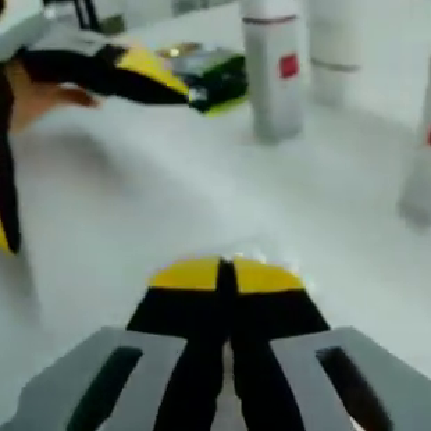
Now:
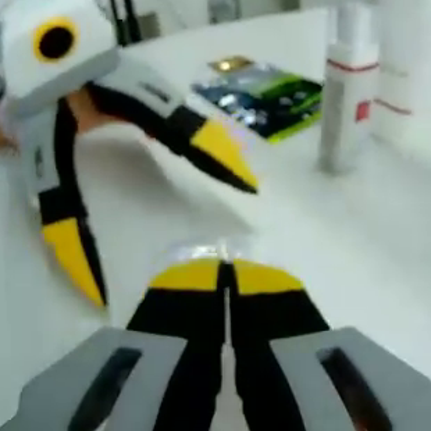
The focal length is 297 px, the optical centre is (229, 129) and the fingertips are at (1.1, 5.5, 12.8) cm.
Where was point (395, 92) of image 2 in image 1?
[328, 49]
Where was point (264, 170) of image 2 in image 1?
[199, 143]
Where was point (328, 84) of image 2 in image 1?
[249, 43]
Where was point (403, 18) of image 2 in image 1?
out of view
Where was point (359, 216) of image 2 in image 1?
[303, 181]
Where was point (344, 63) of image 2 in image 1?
[259, 17]
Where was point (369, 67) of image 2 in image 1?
[286, 19]
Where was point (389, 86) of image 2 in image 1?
[322, 44]
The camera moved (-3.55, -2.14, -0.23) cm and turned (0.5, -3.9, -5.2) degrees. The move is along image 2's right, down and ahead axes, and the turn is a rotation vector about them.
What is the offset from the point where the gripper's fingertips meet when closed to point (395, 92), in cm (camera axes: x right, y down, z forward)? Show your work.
Same point in image 1: (328, 49)
Lens distortion: too large to triangulate
Depth ≈ 21.1 cm
Right of the camera ≈ 13.4 cm
Down from the camera ≈ -3.0 cm
Offset = (right, down, depth) - fingertips = (13.4, -3.0, 21.1) - (1.1, 5.5, 12.8) = (12.3, -8.5, 8.3) cm
Between the fingers? no
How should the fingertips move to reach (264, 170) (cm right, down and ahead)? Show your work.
Same point in image 1: (199, 143)
Lens distortion: small
Corrected for the turn = (199, 143) rotated by (-0.5, 3.9, 5.2) degrees = (218, 144)
Shift in x = 218 - 264 = -46 px
Pixels from centre = 218 - 229 = -11 px
Depth = (focal length * move right - pixels from centre * move ahead) / shift = (297 * (-3.55) - (-11) * (-0.23)) / (-46) = (-1054.35 - 2.53) / (-46) = -1056.88 / (-46) = 23.0 cm
Right of the camera = (x - centre x) * depth / focal length = (264 - 229) * 23.0 / 297 = 2.7 cm
Down from the camera = (y - centre y) * depth / focal length = (170 - 129) * 23.0 / 297 = 3.2 cm
Offset = (right, down, depth) - fingertips = (2.7, 3.2, 23.0) - (1.1, 5.5, 12.8) = (1.6, -2.3, 10.2) cm
Between the fingers? no
